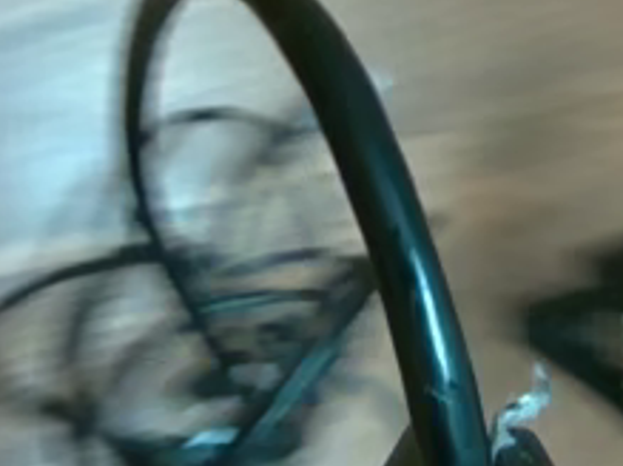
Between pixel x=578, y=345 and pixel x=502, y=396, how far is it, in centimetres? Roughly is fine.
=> 14
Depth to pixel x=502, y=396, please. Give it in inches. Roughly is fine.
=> 17
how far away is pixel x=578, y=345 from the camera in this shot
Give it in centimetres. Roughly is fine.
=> 30
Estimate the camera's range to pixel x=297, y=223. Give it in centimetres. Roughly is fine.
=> 41
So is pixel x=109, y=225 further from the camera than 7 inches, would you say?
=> Yes.
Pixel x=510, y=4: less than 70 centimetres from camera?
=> Yes.
